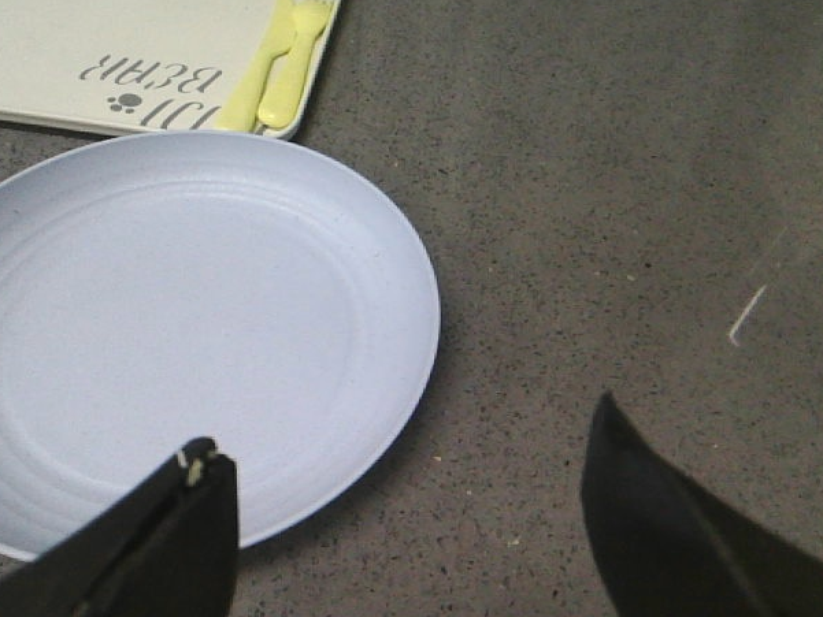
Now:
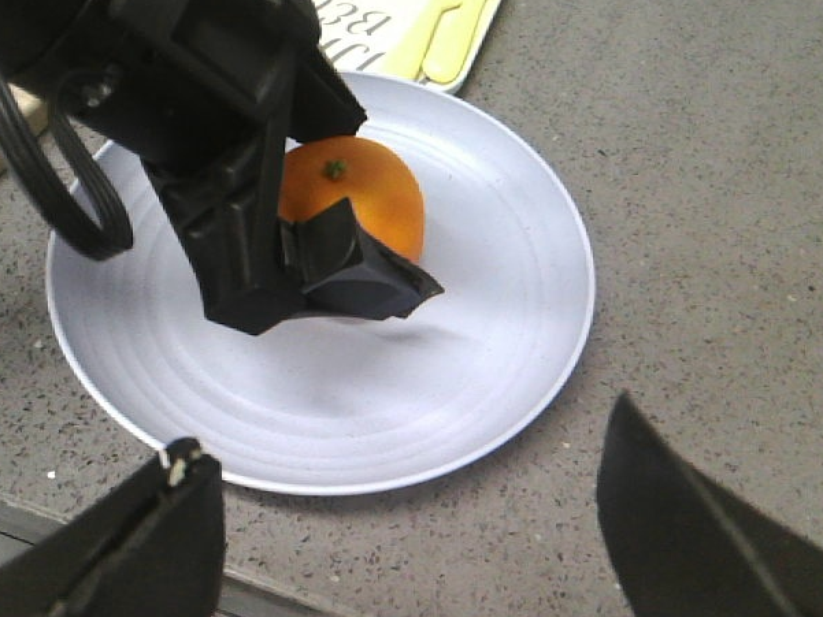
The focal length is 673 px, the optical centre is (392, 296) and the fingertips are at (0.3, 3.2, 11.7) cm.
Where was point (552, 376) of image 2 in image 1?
[410, 395]
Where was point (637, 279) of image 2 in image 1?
[488, 285]
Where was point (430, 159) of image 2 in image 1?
[275, 204]
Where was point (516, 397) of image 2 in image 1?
[382, 421]
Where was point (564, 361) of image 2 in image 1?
[419, 379]
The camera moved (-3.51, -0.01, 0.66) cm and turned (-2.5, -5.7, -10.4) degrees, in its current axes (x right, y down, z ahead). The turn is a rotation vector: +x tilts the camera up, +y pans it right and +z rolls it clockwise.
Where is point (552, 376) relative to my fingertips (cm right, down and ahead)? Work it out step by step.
Match in image 1: (410, 395)
Lens distortion: small
With the camera's turn undone = (410, 395) rotated by (2.5, 5.7, 10.4) degrees = (461, 374)
Disparity in x = 461 - 552 = -91 px
Pixels from centre = 461 - 392 = 69 px
Depth = (focal length × move right - pixels from centre × move ahead) / disparity = (673 × (-3.51) - 69 × 0.66) / (-91) = (-2362.23 - 45.54) / (-91) = -2407.77 / (-91) = 26.5 cm
Right of the camera = (x - centre x) × depth / focal length = (552 - 392) × 26.5 / 673 = 6.3 cm
Down from the camera = (y - centre y) × depth / focal length = (376 - 296) × 26.5 / 673 = 3.2 cm
Offset = (right, down, depth) - fingertips = (6.3, 3.2, 26.5) - (0.3, 3.2, 11.7) = (6.0, 0.0, 14.8) cm
Is that point where the fingertips would close? no
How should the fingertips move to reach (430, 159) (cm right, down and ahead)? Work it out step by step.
Match in image 1: (275, 204)
Lens distortion: small
With the camera's turn undone = (275, 204) rotated by (2.5, 5.7, 10.4) degrees = (363, 162)
Disparity in x = 363 - 430 = -67 px
Pixels from centre = 363 - 392 = -29 px
Depth = (focal length × move right - pixels from centre × move ahead) / disparity = (673 × (-3.51) - (-29) × 0.66) / (-67) = (-2362.23 - (-19.14)) / (-67) = -2343.09 / (-67) = 35.0 cm
Right of the camera = (x - centre x) × depth / focal length = (430 - 392) × 35.0 / 673 = 2.0 cm
Down from the camera = (y - centre y) × depth / focal length = (159 - 296) × 35.0 / 673 = -7.1 cm
Offset = (right, down, depth) - fingertips = (2.0, -7.1, 35.0) - (0.3, 3.2, 11.7) = (1.7, -10.3, 23.3) cm
Is that point where the fingertips would close? no
